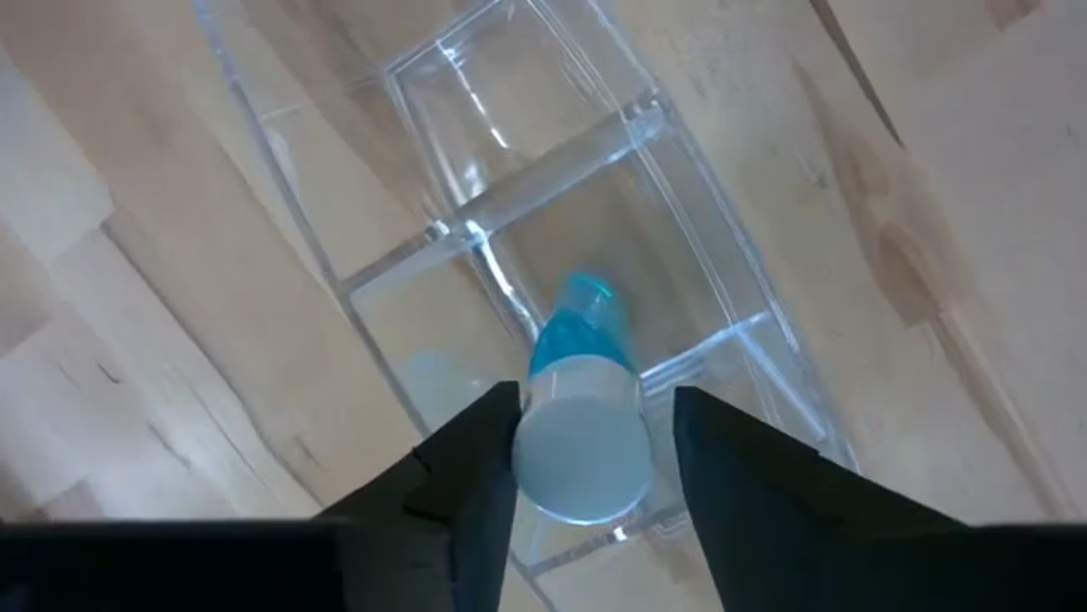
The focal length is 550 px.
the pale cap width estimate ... 0.021 metres
